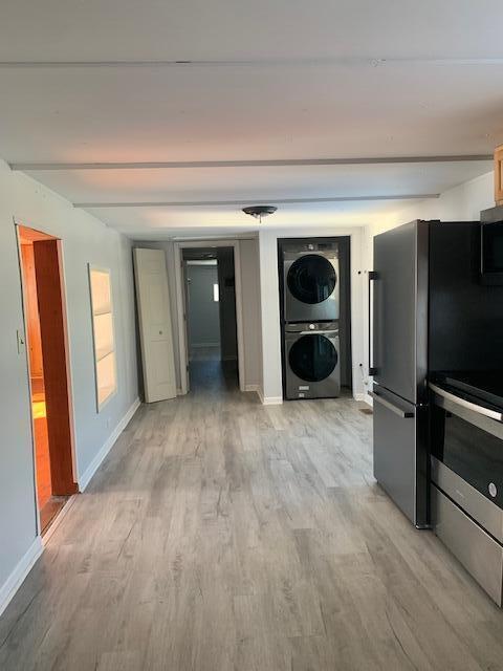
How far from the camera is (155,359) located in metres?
6.14

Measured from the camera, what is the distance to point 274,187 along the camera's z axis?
316cm

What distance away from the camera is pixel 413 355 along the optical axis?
2.64 meters

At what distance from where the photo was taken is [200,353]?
34.5 ft

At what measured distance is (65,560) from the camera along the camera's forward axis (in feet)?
8.46

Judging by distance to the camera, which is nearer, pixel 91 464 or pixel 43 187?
pixel 43 187

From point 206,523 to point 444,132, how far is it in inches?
101

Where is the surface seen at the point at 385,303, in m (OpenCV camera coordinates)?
(0.87, -0.21, 3.04)

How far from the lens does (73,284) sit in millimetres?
3514

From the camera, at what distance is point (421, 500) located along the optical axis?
2709 mm

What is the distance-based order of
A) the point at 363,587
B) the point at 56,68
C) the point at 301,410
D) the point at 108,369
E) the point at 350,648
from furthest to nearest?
the point at 301,410 → the point at 108,369 → the point at 363,587 → the point at 350,648 → the point at 56,68

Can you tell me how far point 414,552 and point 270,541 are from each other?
2.60 feet

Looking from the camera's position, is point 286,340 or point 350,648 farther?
point 286,340

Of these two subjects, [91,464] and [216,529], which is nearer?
[216,529]

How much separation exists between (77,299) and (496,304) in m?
2.88

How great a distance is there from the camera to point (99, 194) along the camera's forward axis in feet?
10.7

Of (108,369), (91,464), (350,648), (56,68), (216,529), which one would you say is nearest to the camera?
(56,68)

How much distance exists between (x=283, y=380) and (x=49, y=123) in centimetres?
454

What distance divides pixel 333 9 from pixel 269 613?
2.28 m

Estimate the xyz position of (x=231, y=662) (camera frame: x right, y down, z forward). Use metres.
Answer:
(-0.08, 1.28, 1.83)

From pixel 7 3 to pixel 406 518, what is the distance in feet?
10.00

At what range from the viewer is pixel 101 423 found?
4152 millimetres

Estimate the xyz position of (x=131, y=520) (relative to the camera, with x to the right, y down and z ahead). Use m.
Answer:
(-0.77, 1.19, 3.00)
